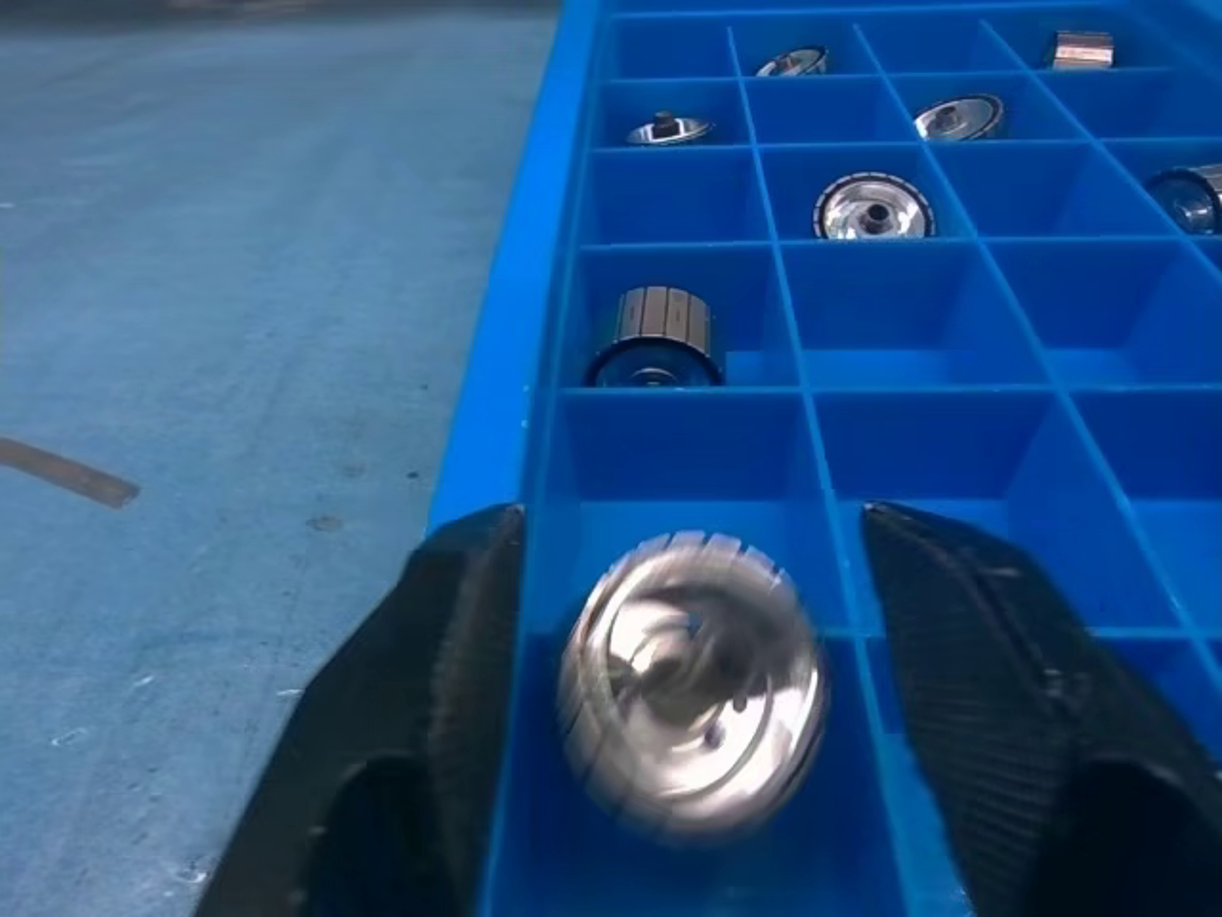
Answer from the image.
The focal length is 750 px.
Looking at the roller, how wide is it, in centimetres? Return JSON.
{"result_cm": 3.9}
What depth would a depth sensor at the camera report for the roller, in centimetres? Return JSON.
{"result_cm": 11.2}
